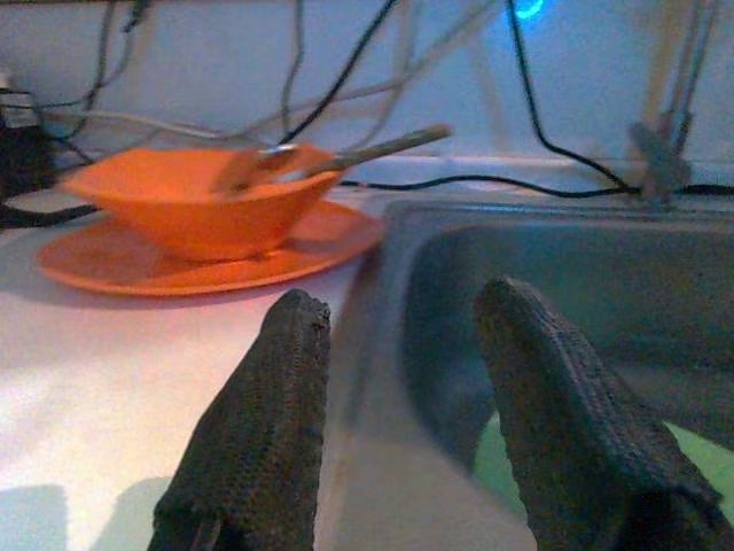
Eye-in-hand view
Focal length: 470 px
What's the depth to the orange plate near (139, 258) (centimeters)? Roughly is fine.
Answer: 33
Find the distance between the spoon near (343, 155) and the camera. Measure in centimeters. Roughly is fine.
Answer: 30
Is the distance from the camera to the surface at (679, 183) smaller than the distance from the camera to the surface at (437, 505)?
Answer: No
